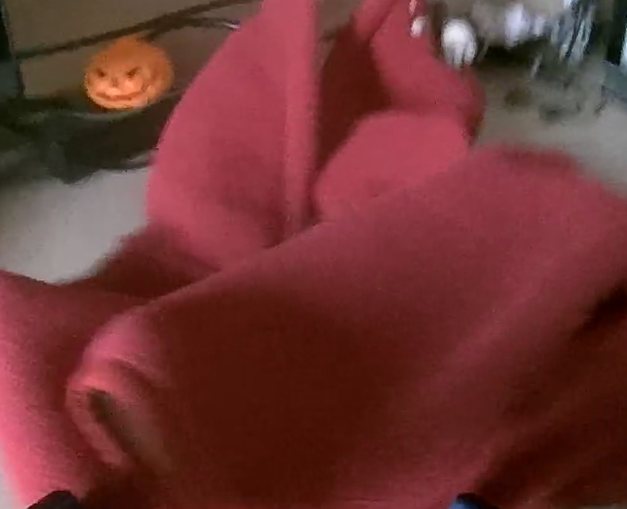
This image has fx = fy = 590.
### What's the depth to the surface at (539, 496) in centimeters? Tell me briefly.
16.1 cm.

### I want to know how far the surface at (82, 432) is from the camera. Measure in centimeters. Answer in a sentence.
It's about 14.6 cm away.

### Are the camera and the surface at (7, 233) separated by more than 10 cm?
Yep.

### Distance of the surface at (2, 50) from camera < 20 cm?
Nope.

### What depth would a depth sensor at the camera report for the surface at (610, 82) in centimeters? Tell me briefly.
Depth: 49.7 cm.

